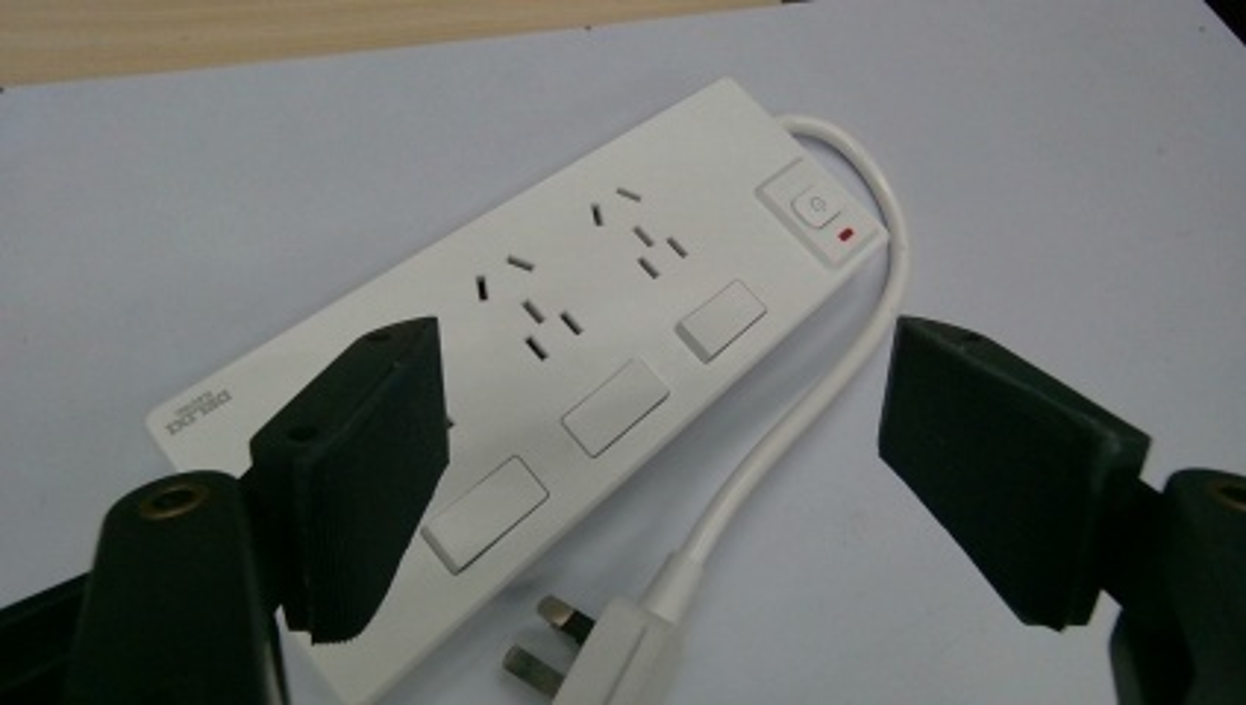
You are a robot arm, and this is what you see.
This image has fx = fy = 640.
> Measure the switch located at [486, 512] for me, longest side.
around 0.029 meters
> Please determine how far apart the power strip located at [624, 286] and the switch located at [486, 512] are.
around 0.075 meters
> Depth of the switch located at [486, 512] from the viewer?
around 0.155 meters
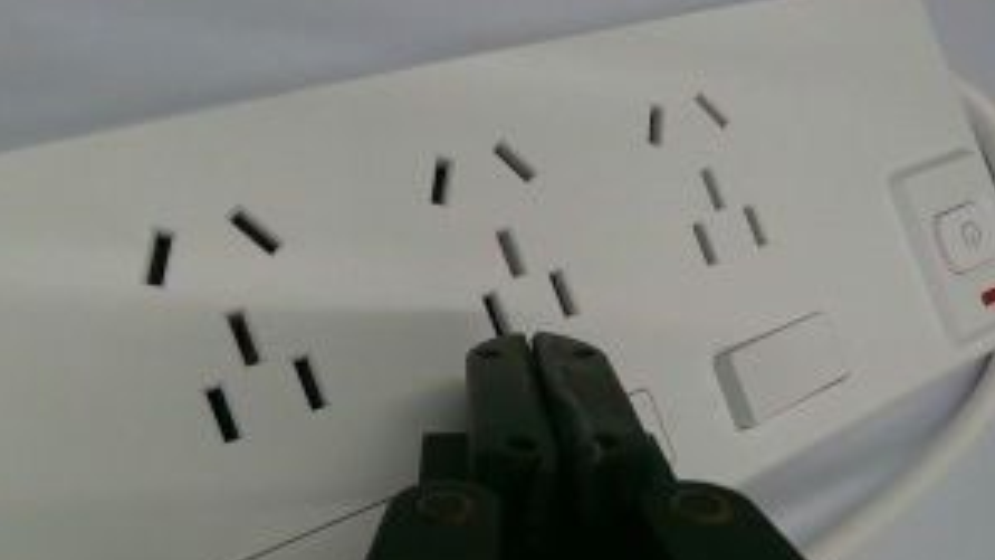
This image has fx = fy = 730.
> Please determine how far apart the switch located at [788, 367] and the power strip located at [142, 323] are.
around 0.108 meters
> Depth of the switch located at [788, 367] from the viewer?
around 0.133 meters
